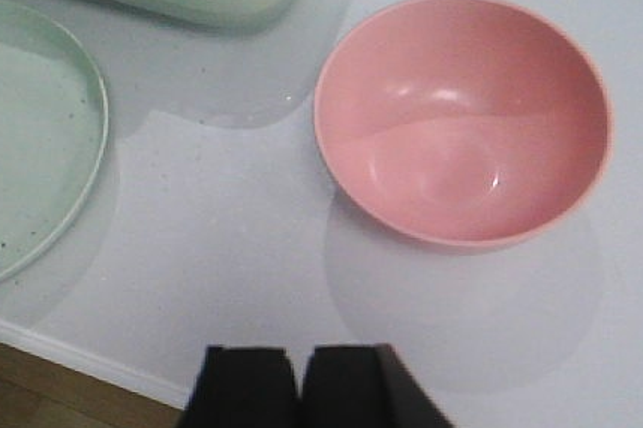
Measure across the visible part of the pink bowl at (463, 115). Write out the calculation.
Real size ≈ 13.3 cm
Edge pixels: (315, 120), (610, 120)
Apparent size = 610 - 315 = 295 px
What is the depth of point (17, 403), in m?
1.11
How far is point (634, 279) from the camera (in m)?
0.36
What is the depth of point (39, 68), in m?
0.42
